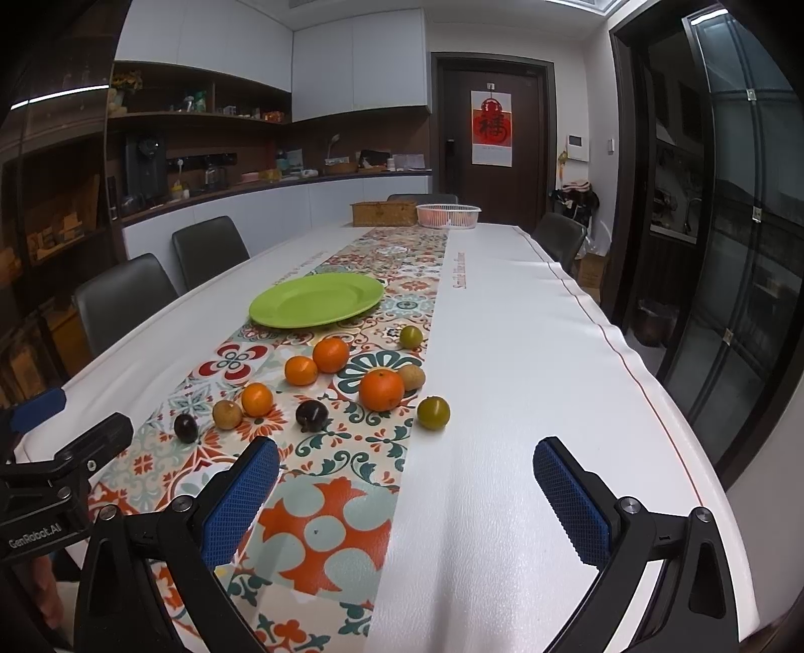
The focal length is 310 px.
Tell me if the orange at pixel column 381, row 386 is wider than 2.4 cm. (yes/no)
yes

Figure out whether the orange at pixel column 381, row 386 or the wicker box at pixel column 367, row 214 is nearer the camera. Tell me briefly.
The orange, by the look of it.

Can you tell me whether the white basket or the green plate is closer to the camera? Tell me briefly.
the green plate

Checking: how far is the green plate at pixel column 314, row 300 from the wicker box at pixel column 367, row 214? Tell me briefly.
81.5 cm

